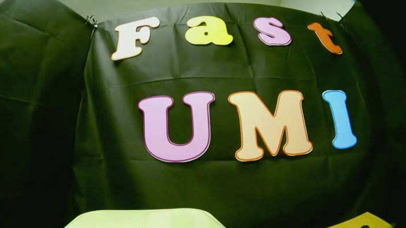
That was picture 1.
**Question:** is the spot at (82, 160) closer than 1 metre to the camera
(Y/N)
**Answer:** Y.

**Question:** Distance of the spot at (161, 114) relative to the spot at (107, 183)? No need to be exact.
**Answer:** 0.42 metres.

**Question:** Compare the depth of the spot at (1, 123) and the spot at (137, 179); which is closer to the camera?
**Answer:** The spot at (1, 123).

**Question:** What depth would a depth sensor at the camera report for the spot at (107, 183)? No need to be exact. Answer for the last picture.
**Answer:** 0.66 metres.

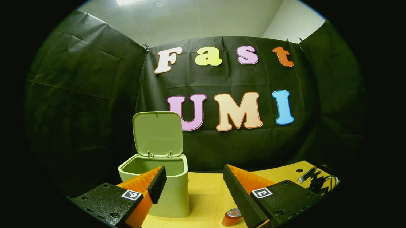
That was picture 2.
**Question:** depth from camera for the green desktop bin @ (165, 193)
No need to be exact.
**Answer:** 0.23 metres.

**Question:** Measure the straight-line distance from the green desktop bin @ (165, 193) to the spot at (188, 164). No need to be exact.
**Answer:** 0.62 metres.

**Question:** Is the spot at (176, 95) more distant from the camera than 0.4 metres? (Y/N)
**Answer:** Y.

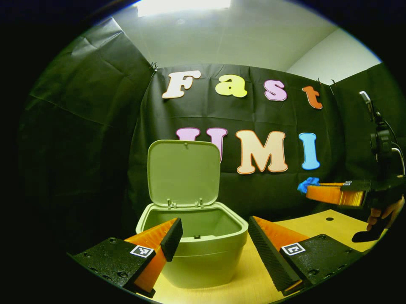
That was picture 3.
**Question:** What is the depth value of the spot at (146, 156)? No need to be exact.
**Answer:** 0.82 metres.

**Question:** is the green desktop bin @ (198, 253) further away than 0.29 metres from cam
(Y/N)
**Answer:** N.

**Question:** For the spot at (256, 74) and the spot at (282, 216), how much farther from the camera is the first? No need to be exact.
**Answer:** 0.15 metres.

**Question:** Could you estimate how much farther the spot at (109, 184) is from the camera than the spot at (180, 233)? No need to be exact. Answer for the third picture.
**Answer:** 0.48 metres.

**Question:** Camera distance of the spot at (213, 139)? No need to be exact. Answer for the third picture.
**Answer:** 0.79 metres.

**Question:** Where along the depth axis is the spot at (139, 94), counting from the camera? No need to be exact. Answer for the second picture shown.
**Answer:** 0.93 metres.

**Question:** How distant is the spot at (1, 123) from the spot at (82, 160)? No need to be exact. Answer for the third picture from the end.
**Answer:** 0.45 metres.

